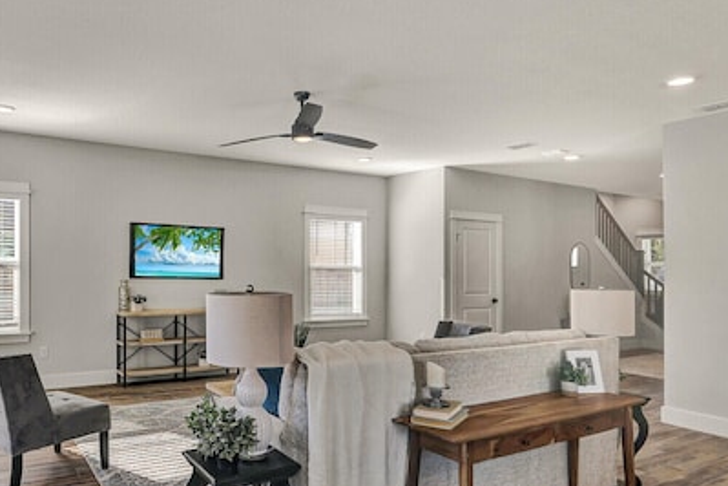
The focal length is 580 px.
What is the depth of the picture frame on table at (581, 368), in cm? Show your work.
Endpoints: (584, 349), (584, 393)
Actual span ≈ 23.0 cm
Span in pixels = 393 − 349 = 44 px
Depth = focal length × actual span / span in pixels = 580 × 23.0 / 44 = 303.2 cm
